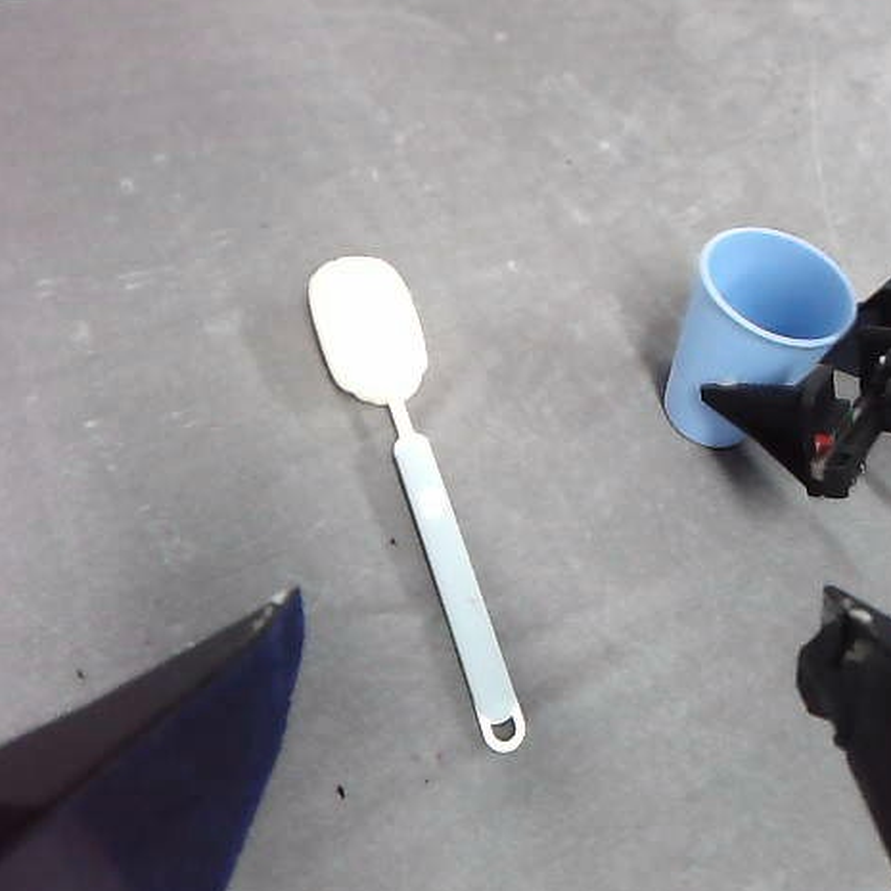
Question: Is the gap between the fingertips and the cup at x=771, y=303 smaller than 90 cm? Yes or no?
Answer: yes

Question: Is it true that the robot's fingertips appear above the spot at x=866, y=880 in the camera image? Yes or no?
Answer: yes

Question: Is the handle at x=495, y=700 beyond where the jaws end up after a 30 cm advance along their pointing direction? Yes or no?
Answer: no

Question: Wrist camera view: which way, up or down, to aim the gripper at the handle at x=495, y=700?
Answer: down

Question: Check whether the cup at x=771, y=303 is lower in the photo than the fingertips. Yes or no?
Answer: no

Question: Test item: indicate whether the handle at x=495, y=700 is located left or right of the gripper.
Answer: left

